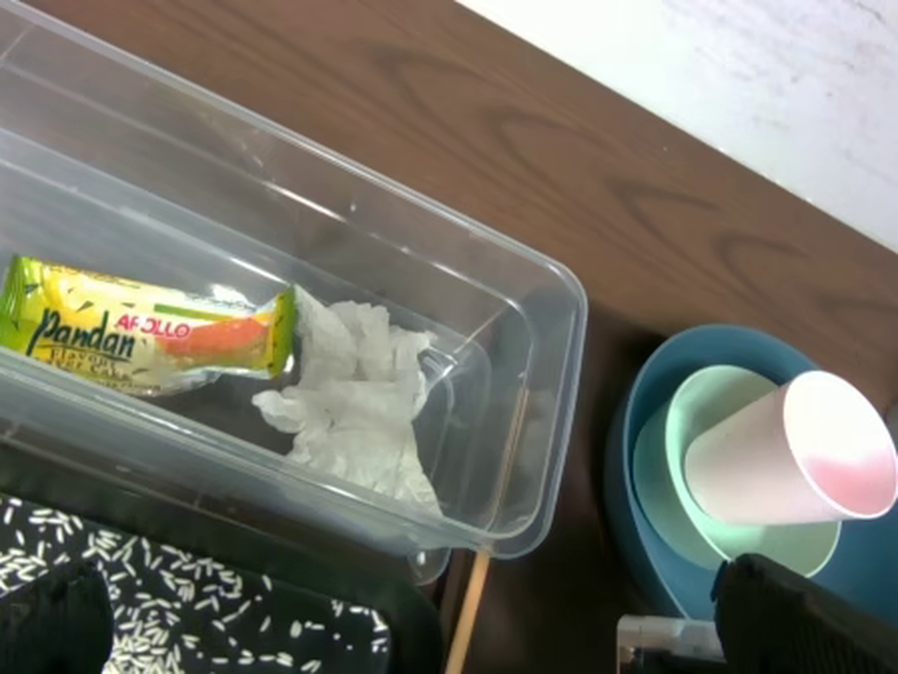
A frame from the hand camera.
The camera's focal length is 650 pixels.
1. By how much, and which way, is the green bowl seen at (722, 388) off to the side of the gripper? A rough figure will do.
178 mm to the right.
2. In the left-right direction, how far is the cup seen at (794, 464) from the fingers? A rough figure will do.
182 mm to the right.
3. How far does the hand need to go straight ahead to be even with the cup seen at (794, 464)? A rough figure will do.
~183 mm.
4. How much reach is still needed along the approach axis to get level with the green bowl? A rough figure will do.
~256 mm.
